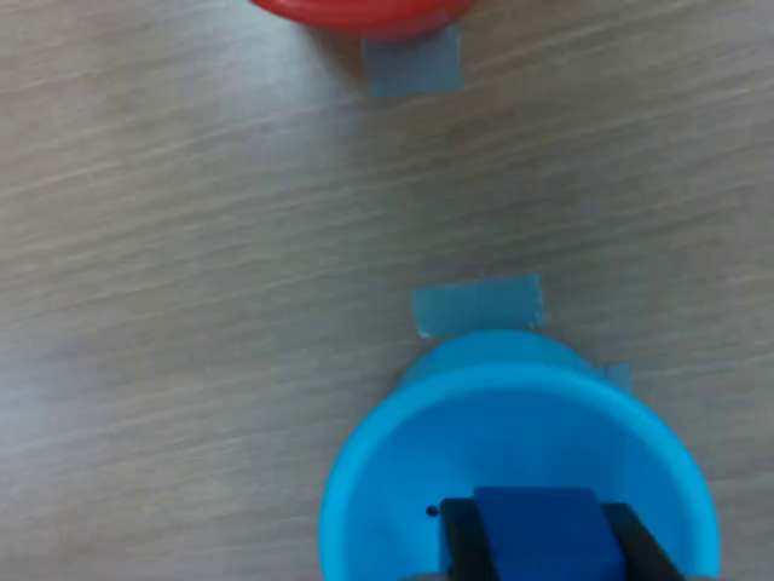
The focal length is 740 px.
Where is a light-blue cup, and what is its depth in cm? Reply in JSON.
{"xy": [501, 408], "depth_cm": 25.2}
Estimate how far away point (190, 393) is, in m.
0.272
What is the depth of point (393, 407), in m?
0.187
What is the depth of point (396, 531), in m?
0.242
